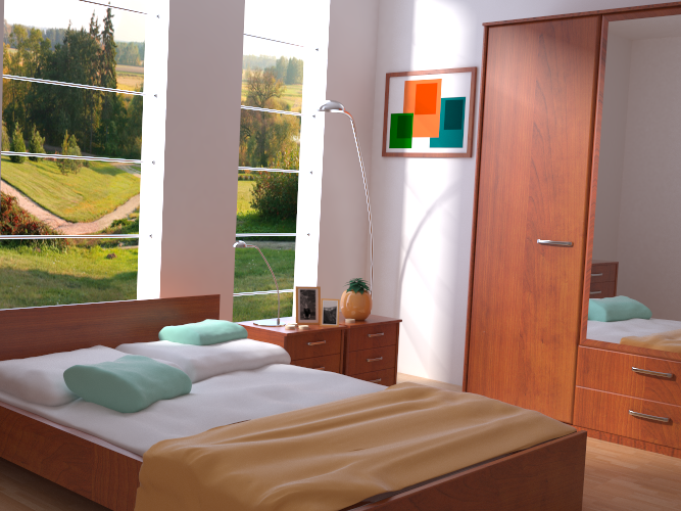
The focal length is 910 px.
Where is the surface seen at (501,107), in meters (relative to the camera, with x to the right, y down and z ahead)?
(0.81, -0.74, 4.63)

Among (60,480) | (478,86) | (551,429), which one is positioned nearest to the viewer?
(60,480)

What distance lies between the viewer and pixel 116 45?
6.51 meters

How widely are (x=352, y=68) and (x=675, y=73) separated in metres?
2.06

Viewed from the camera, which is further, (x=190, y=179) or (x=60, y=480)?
(x=190, y=179)

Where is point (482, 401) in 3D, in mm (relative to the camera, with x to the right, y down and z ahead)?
(530, 546, 3437)

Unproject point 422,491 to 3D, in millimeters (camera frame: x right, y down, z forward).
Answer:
(224, 650, 2519)

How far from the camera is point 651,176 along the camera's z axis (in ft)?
13.6

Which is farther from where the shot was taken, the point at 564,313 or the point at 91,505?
the point at 564,313

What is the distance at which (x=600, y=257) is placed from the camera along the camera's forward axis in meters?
4.30

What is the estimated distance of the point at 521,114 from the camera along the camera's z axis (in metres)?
4.56

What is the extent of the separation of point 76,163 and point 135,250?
80 cm

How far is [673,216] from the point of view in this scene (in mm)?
4084

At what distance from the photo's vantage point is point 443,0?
17.7ft

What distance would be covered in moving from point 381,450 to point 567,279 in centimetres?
198

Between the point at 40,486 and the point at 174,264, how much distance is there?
1637mm

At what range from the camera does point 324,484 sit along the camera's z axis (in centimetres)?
239

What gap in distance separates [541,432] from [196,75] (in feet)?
8.40

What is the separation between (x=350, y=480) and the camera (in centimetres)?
244

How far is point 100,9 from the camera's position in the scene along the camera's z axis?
642 centimetres

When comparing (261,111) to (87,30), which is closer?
(87,30)

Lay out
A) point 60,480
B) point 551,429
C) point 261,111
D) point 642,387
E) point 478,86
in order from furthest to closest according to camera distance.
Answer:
1. point 261,111
2. point 478,86
3. point 642,387
4. point 551,429
5. point 60,480

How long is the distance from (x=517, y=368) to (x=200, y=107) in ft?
6.85
